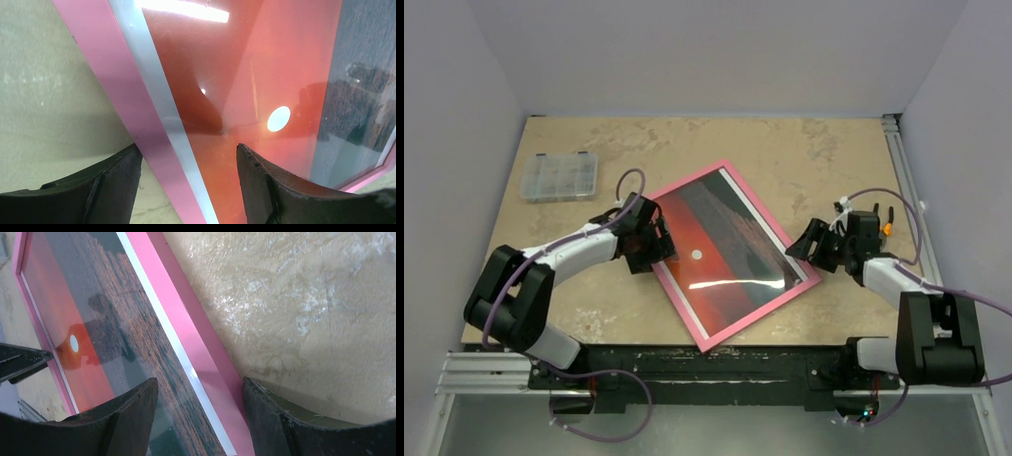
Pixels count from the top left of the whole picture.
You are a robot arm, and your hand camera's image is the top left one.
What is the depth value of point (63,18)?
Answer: 3.5 in
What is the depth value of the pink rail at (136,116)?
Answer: 4.8 in
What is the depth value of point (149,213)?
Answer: 7.6 in
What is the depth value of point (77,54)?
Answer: 4.1 in
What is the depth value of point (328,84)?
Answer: 7.0 in
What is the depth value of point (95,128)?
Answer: 5.1 in
